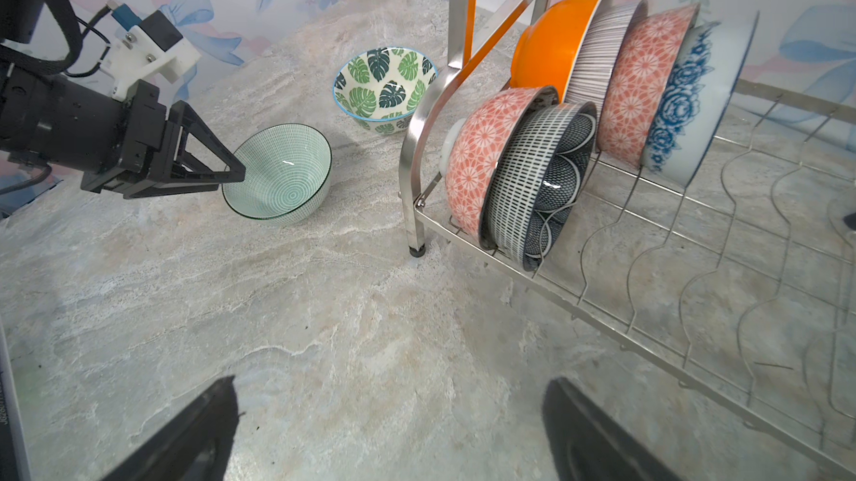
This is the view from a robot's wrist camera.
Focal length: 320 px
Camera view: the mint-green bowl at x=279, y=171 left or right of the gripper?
left
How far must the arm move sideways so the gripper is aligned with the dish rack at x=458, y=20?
4.4 cm to the right
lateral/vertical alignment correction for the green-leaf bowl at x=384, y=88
0.4 cm to the left, 2.9 cm up
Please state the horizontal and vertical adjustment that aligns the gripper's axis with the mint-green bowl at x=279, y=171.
12.6 cm to the left, 4.6 cm down
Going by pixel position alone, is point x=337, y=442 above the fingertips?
no
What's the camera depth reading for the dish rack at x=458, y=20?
about 19.7 cm
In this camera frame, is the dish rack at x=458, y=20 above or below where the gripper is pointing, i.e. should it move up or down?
up
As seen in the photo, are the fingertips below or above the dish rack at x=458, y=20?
below
